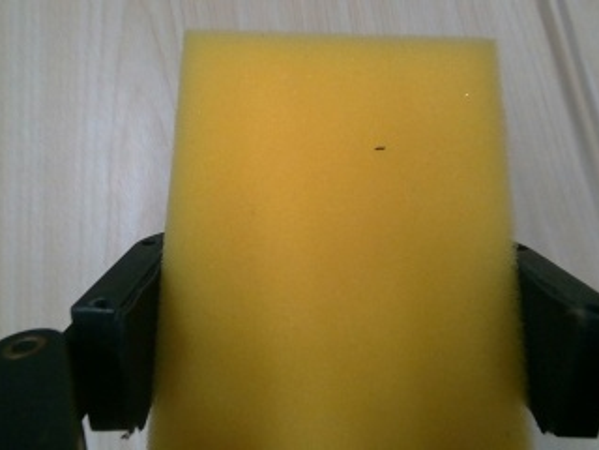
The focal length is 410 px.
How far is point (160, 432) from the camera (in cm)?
7.2
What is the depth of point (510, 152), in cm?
14.3
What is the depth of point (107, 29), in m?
0.153
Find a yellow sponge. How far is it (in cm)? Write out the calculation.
Pixel: (339, 345)
Endpoints: (165, 240), (510, 240)
Span in the image = 510 - 165 = 345 px
Real span ≈ 6.6 cm
Depth = focal length · real span / span in the image = 410 · 6.6 / 345 = 7.8 cm
